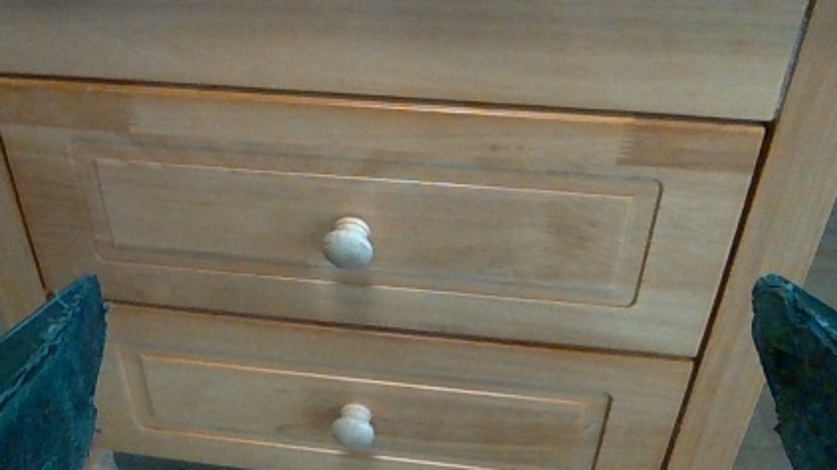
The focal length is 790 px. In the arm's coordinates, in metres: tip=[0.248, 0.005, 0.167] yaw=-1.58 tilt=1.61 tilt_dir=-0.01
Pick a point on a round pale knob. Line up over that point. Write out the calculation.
Round pale knob: pixel (346, 242)
Spot straight below the gripper: below the picture
Offset right in the picture ≈ -0.017 m
Offset up in the picture ≈ 0.234 m
Picture right, in the arm's axes = (cos(yaw), sin(yaw)) = (cos(-1.58), sin(-1.58)) = (-0.009, -1.000)
Picture up, in the arm's axes = (-sin(yaw), cos(yaw)) = (1.000, -0.009)
Move = offset right × picture right + offset up × picture up = -0.017 × (-0.009, -1.000) + 0.234 × (1.000, -0.009) = (0.234, 0.015) m
Goal = tip + move = (0.248, 0.005) + (0.234, 0.015) = (0.482, 0.020) m
Distance to move = √(0.234² + 0.015²) = 0.234 m
Lined up before moving (within 0.02 m)? 0.234 ≥ 0.02, so no
